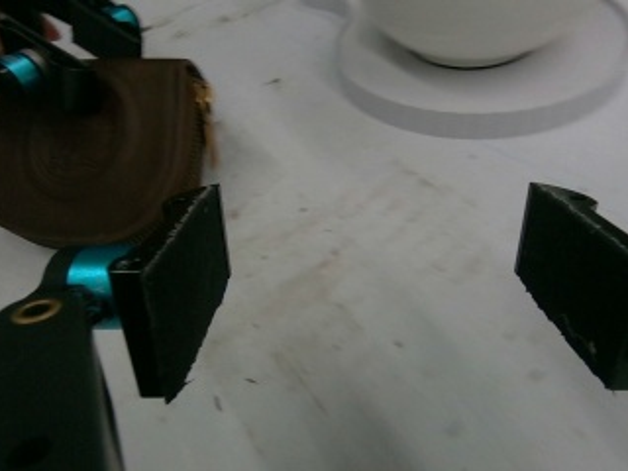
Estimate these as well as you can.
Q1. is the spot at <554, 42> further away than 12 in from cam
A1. no

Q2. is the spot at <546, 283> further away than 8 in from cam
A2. no

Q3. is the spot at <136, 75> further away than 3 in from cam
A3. yes

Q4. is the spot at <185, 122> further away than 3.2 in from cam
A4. yes

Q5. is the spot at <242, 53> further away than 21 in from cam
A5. no

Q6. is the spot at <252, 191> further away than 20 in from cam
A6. no

